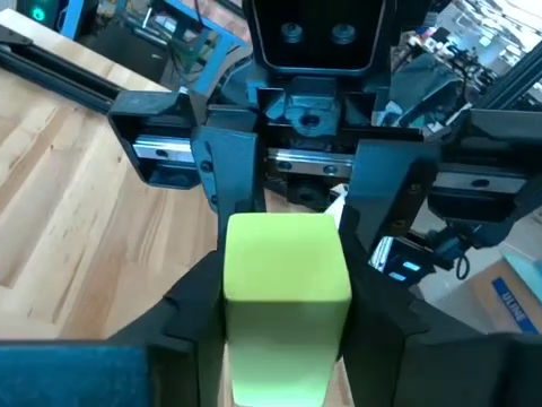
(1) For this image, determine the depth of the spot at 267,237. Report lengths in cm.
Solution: 9.6 centimetres
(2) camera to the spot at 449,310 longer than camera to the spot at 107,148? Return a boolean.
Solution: true
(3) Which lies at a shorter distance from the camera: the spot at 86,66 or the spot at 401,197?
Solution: the spot at 401,197
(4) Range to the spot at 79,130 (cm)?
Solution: 51.4 centimetres
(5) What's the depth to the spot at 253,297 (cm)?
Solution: 8.3 centimetres
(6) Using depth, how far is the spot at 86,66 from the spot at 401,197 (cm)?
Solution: 66.2 centimetres
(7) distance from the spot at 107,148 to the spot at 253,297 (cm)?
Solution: 51.0 centimetres
